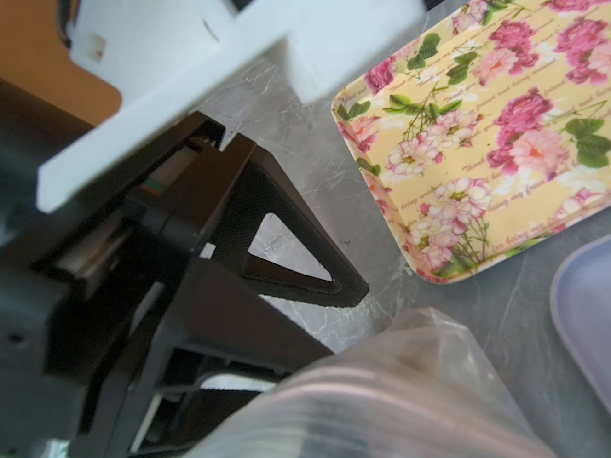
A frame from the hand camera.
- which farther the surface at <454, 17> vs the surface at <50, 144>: The surface at <454, 17>.
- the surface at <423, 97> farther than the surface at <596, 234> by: 4 inches.
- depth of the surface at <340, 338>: 8 inches.
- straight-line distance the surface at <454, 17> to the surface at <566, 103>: 5 inches.
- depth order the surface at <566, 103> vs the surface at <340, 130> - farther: The surface at <340, 130>.
